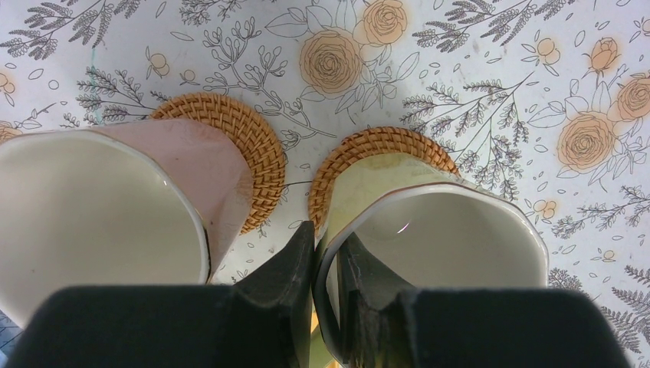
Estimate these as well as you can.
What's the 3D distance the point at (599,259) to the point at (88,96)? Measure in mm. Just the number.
381
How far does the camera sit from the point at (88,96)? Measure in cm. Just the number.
21.1
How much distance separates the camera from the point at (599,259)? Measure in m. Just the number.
0.250
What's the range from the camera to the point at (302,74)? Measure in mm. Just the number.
210
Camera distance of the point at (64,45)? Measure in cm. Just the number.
20.2
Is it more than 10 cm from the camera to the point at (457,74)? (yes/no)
Yes
